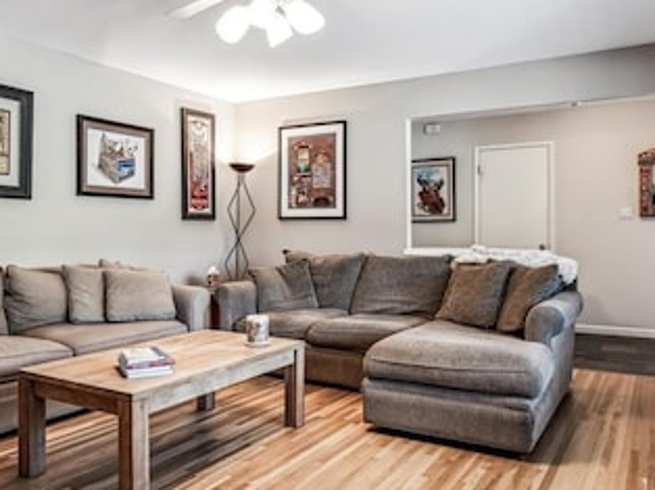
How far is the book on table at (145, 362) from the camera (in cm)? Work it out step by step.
Endpoints: (116, 365), (174, 361)
Actual size ~ 24.5 cm
Size in the image = sqrt((174 - 116)**2 + (365 - 361)**2) = 58 px
Focal length ~ 590 px
Depth = focal length * actual size / size in the image = 590 * 24.5 / 58 = 249.2 cm
